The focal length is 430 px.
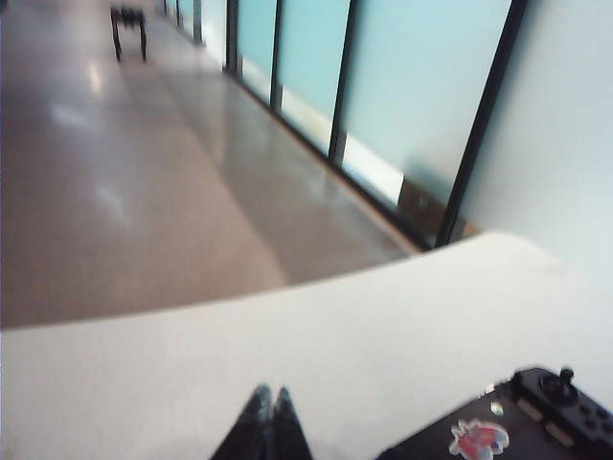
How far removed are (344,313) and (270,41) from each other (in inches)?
120.81

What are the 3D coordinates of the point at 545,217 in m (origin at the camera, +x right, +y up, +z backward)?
(0.725, 0.045, -1.373)

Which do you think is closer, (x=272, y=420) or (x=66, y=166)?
(x=272, y=420)

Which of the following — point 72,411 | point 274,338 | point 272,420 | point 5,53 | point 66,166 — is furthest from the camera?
point 5,53

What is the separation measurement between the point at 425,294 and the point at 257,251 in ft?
4.302

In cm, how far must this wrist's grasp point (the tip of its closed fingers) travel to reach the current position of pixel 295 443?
1.7

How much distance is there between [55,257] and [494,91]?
64.14 inches

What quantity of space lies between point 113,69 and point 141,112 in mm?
984

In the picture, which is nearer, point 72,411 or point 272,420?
point 272,420

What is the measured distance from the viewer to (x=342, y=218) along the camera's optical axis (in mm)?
2135

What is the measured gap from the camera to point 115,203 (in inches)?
75.70

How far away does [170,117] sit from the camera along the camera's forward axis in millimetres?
3024

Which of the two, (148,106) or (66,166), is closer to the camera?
(66,166)

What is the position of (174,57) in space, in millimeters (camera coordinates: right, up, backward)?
(-1380, 1720, -4313)

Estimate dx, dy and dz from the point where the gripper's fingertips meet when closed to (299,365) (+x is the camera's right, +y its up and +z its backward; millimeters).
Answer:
(-5, -87, -309)

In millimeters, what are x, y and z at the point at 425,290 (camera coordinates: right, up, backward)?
(135, -72, -529)

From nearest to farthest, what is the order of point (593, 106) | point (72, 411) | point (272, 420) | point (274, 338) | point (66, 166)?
point (272, 420)
point (72, 411)
point (274, 338)
point (593, 106)
point (66, 166)

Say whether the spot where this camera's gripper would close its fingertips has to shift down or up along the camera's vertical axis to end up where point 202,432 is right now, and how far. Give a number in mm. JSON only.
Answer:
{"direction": "down", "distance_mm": 117}

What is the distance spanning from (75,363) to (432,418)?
0.309m

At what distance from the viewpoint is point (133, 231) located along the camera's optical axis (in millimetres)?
1755

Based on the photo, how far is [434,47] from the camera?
1.735m

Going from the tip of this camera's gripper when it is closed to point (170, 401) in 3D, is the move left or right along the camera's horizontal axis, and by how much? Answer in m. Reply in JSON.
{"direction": "left", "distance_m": 0.108}

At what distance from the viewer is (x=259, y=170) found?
247.8 cm

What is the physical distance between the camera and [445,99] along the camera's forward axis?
1731 mm

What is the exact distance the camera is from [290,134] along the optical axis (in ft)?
10.157

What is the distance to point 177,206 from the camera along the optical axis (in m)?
1.987

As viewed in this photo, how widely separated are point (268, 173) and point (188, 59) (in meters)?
2.535
